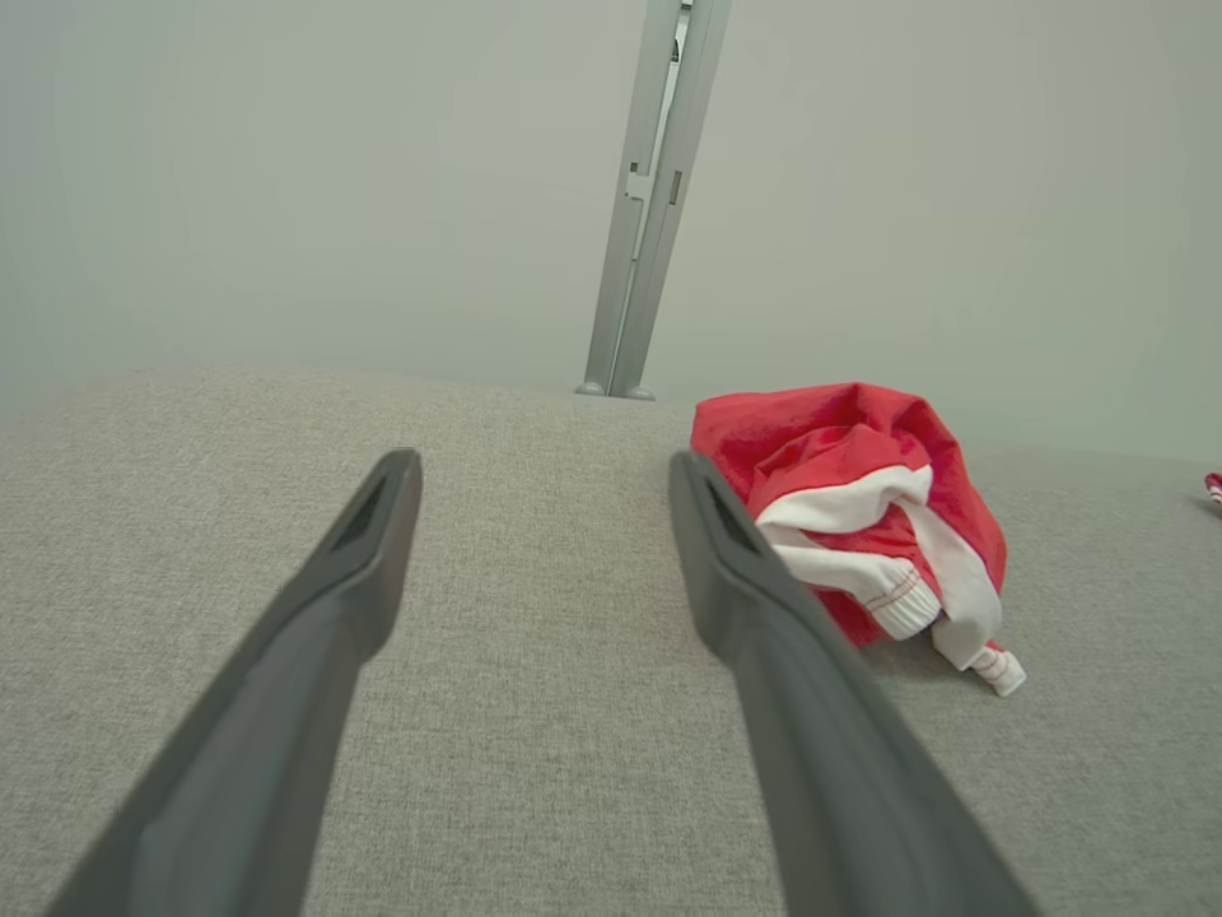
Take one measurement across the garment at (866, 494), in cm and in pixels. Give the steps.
Real span ≈ 15.4 cm
Endpoints: (781, 391), (1022, 684)
Span in the image = √((1022 − 781)² + (684 − 391)²) = 379 px
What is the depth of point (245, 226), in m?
0.696
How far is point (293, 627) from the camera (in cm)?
7.2
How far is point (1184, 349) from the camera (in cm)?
75.8
